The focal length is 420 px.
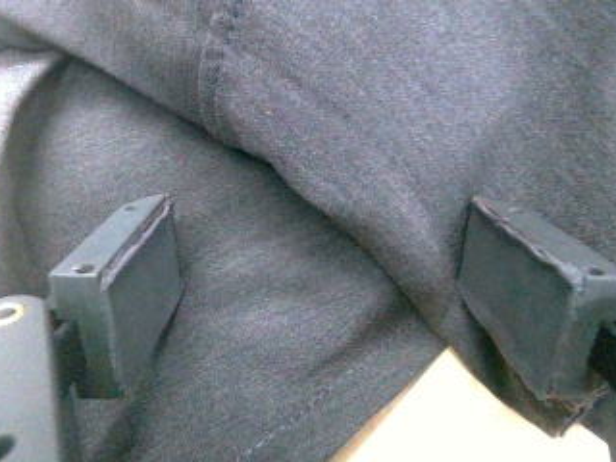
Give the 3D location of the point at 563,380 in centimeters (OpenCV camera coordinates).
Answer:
(4.6, 2.7, 7.7)

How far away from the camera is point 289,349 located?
0.10m

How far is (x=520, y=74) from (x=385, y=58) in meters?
0.04

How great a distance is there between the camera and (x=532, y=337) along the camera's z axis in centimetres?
8.3

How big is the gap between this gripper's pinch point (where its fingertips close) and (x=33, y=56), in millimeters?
108

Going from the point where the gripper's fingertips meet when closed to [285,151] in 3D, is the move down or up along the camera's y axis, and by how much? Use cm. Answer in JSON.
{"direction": "up", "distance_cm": 2.6}

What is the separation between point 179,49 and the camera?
0.331 ft

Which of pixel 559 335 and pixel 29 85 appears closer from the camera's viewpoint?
pixel 559 335

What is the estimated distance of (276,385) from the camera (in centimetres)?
9.3

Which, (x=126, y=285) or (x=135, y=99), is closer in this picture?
(x=126, y=285)

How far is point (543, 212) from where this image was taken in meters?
0.10

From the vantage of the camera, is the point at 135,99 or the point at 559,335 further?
the point at 135,99

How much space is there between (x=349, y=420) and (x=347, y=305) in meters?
0.03

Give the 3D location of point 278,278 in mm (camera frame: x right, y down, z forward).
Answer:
(-7, 12, 102)

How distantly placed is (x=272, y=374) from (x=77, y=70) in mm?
107

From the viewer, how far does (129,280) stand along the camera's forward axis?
0.08m

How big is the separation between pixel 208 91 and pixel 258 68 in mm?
14

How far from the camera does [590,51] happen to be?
0.347ft

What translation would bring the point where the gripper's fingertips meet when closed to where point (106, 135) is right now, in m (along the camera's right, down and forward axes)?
(-0.063, -0.034, 0.003)

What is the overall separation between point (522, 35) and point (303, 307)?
0.09m

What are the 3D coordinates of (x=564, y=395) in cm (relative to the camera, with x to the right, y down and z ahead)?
(4.7, 3.0, 7.7)

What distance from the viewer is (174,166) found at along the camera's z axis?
0.368ft

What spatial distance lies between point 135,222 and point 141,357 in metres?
0.03

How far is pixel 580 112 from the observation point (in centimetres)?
10.5

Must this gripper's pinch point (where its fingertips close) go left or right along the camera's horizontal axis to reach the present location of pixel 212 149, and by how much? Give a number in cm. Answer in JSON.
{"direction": "left", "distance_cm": 3.2}
